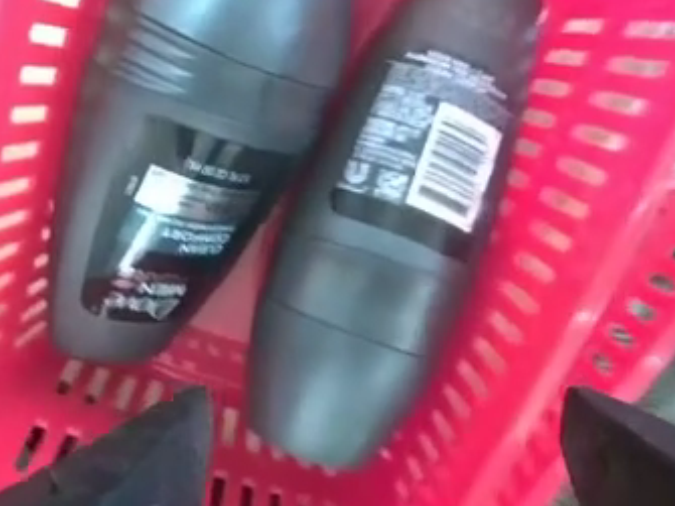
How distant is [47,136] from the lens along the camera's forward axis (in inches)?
4.92

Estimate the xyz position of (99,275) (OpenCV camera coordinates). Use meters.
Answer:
(-0.048, 0.005, 0.131)

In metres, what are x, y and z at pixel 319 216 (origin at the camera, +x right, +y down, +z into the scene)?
(-0.004, -0.007, 0.134)

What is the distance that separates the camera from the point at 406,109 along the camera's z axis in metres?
0.129

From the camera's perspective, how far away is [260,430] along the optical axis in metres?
0.141

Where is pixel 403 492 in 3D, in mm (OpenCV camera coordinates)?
(16, 57, 151)

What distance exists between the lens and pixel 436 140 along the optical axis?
0.426ft

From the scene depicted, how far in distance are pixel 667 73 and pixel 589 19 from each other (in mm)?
27

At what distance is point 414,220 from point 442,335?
0.087 ft

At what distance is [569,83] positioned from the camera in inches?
5.36

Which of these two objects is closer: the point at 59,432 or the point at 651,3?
the point at 651,3

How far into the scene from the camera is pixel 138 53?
0.117 metres

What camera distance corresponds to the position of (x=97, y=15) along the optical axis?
0.126 m

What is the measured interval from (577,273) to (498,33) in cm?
5.0

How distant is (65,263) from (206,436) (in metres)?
0.055

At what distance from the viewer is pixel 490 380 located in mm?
135

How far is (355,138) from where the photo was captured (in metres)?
0.131

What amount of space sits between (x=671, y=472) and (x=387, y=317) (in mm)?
67

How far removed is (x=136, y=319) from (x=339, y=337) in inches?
1.71
